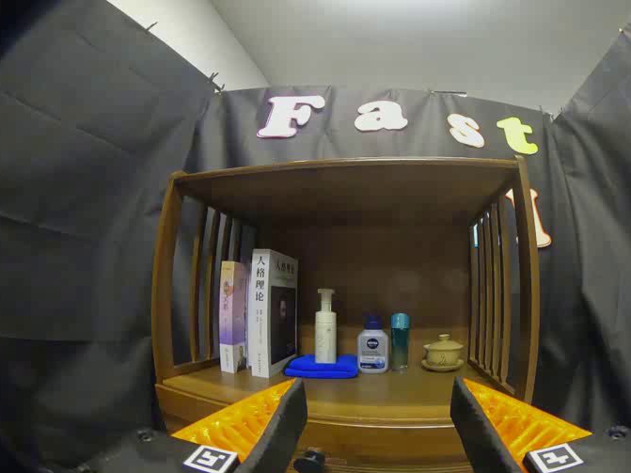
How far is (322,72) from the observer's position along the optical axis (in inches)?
98.62

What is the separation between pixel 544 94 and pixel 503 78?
0.378 metres

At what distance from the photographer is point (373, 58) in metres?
2.210

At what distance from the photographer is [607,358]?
0.567 meters

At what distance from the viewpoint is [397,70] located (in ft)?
7.357

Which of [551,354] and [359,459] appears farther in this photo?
[551,354]

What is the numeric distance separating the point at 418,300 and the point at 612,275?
0.780 meters

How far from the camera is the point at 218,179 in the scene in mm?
491

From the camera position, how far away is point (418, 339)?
0.627 m

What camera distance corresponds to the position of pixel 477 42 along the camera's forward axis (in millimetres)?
1705

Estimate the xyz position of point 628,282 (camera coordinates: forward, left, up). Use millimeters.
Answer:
(598, -999, -150)

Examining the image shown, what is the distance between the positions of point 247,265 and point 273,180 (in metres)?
0.218

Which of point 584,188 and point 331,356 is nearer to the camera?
point 331,356

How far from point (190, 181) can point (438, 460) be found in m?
0.603

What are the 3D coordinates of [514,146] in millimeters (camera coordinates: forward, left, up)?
(1281, -984, 567)

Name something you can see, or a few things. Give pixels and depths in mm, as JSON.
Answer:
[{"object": "countertop", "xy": [415, 385], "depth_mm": 450}, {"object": "blue cloth", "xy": [323, 368], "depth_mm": 523}, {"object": "closed drawer", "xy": [386, 460], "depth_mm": 276}]

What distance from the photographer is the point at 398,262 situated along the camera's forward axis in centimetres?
69.3

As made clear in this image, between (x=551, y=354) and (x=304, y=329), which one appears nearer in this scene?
(x=304, y=329)
